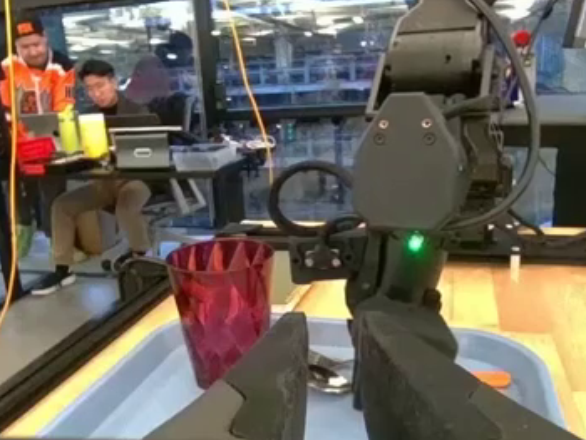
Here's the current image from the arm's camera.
Seen from the camera, would moving leftward make the gripper's sideways miss of the dark red cup worse?
Answer:
no
Swiping the dark red cup away from the gripper: left or right, from the camera's view?
Answer:
left
If the arm reached for the image centre instead of the tray near (x=148, y=388), which way would it be off from the tray near (x=148, y=388), left or right?
Answer:
right
